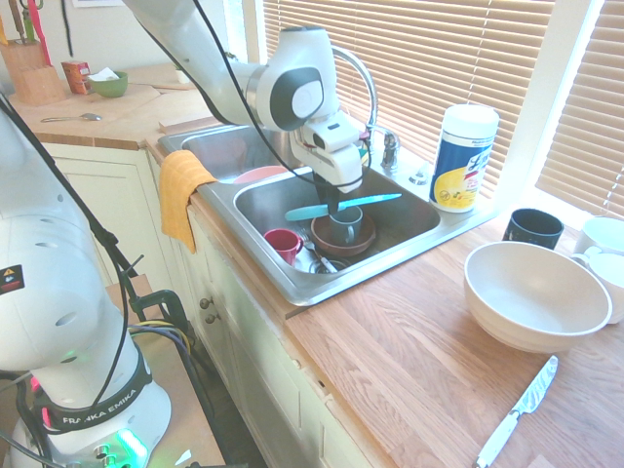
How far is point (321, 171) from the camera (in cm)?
70.0
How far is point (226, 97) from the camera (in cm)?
56.8
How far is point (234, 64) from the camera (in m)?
0.57
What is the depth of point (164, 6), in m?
0.38
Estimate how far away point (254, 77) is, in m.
0.54
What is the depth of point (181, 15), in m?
0.39
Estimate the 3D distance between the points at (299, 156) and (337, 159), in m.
0.16
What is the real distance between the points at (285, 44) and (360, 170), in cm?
22.3
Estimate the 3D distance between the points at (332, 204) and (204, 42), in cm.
36.3
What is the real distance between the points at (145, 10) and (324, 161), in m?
0.36
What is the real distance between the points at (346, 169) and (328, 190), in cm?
10.5
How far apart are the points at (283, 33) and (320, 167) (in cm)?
22.6
